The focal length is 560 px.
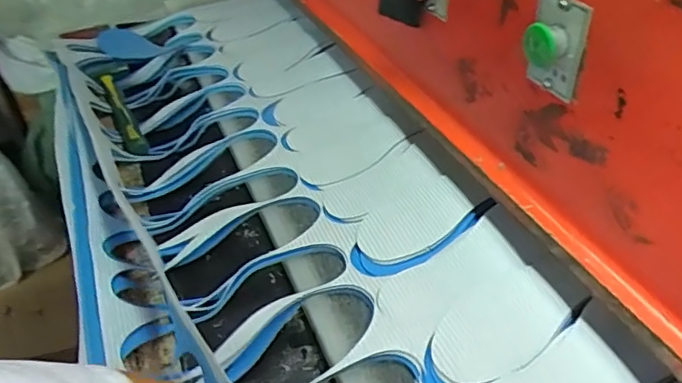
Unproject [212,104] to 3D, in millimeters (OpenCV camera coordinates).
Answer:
(-211, -142, 922)

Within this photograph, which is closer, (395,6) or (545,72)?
(545,72)

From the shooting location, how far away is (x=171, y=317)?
623mm

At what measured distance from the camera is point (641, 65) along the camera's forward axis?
1.414ft

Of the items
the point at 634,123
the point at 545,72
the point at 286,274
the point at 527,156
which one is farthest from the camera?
the point at 286,274

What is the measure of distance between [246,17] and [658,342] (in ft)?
2.907

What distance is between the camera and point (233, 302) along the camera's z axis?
678 millimetres

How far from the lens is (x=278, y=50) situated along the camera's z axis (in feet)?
3.347

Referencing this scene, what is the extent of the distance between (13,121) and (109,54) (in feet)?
3.713

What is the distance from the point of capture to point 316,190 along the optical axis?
75.3 cm

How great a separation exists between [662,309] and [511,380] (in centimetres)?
14.5

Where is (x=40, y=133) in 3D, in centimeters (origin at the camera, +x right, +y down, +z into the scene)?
(-91.3, -17.6, 170.8)

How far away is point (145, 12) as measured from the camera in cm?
109.8

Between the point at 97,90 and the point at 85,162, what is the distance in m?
0.224

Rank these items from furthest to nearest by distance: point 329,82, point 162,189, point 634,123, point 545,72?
1. point 329,82
2. point 162,189
3. point 545,72
4. point 634,123

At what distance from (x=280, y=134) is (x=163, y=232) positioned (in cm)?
23.2

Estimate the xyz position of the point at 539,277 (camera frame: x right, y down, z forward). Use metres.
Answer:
(0.215, 0.093, 0.607)

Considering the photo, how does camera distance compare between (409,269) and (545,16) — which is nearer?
(545,16)

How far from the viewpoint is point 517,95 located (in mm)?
581

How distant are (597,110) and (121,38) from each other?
2.973 ft

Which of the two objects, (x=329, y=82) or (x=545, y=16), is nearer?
(x=545, y=16)

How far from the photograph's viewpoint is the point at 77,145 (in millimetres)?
801

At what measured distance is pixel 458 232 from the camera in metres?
0.673
